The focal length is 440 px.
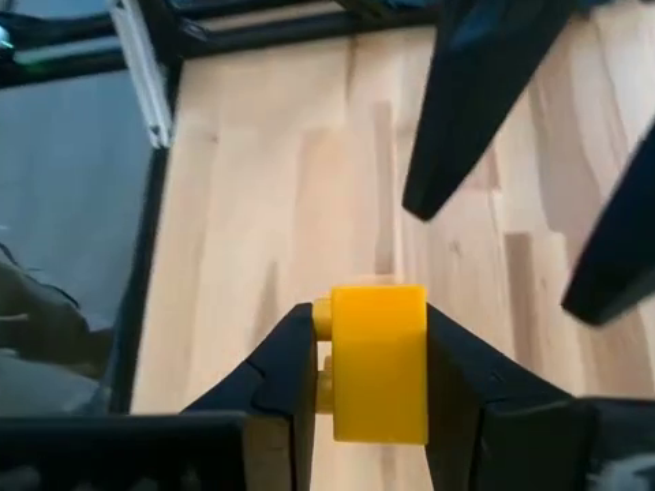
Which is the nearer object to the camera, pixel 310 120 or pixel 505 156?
pixel 505 156

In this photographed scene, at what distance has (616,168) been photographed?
0.357 meters

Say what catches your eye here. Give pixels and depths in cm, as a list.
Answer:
- yellow block [378, 358]: 9.0 cm

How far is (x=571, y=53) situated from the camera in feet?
1.298

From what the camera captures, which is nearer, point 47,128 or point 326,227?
point 326,227

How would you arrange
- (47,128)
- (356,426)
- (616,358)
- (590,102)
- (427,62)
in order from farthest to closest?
(47,128), (427,62), (590,102), (616,358), (356,426)

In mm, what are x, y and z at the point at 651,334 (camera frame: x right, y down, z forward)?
(229, 63, 315)

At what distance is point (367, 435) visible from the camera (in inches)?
3.46

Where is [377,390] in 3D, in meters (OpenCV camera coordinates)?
(0.010, 0.029, 0.089)

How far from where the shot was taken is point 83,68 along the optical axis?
50.4 cm

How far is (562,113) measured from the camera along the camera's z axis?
14.95 inches

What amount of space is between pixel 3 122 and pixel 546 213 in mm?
2130

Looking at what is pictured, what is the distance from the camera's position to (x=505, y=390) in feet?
0.213

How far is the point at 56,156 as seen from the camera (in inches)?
65.05

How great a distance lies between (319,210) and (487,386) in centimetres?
33.6

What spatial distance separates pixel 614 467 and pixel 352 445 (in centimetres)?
32.0

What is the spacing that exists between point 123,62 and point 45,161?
4.752 feet

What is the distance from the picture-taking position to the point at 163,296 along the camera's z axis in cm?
40.1
